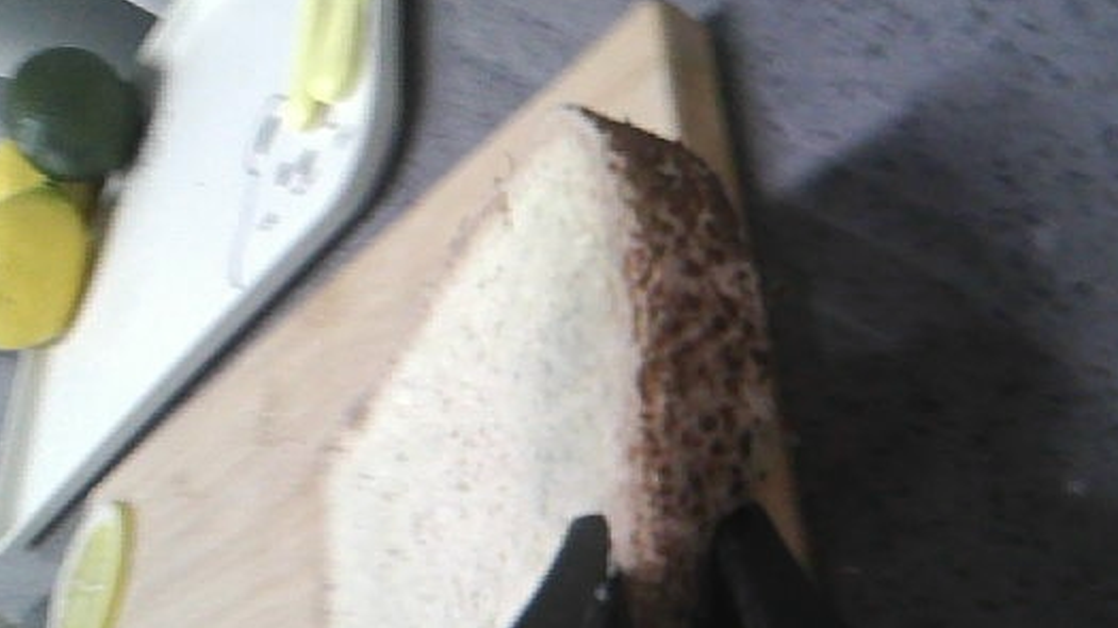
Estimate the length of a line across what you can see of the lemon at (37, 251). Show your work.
Actual size ≈ 8.3 cm
Edges: (37, 188), (37, 343)
Size in the image = 343 − 188 = 155 px
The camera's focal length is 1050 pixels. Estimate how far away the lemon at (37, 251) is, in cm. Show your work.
Distance from the camera = focal length × actual size ÷ size in the image = 1050 × 8.3 ÷ 155 = 56.2 cm
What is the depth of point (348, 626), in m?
0.227
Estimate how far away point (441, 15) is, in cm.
34.7
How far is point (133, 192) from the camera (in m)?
0.556
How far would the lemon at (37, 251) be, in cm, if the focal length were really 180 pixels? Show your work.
Distance from the camera = focal length × actual size ÷ size in the image = 180 × 8.3 ÷ 155 = 9.6 cm
